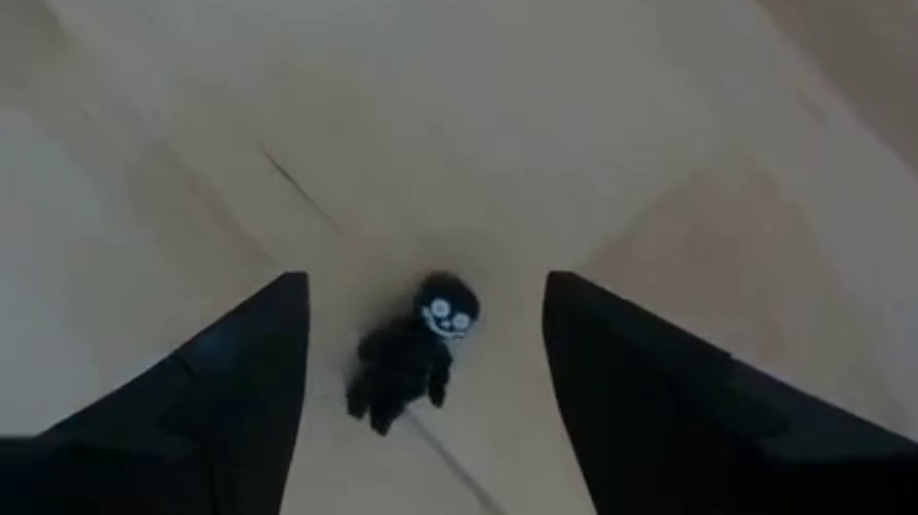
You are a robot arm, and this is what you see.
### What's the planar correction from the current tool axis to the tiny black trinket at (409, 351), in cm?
left 0.3 centimetres, down 2.4 centimetres

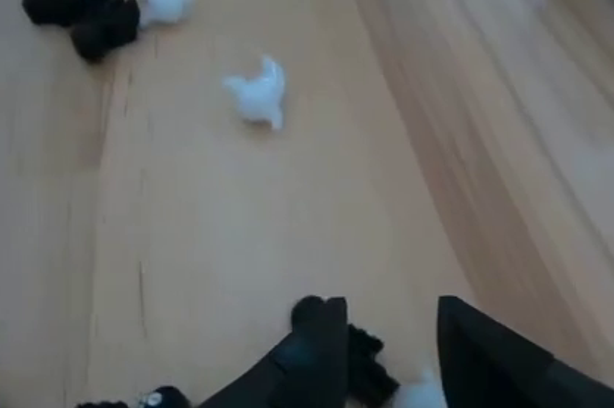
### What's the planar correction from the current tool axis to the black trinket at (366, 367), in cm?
left 0.5 centimetres, down 2.1 centimetres

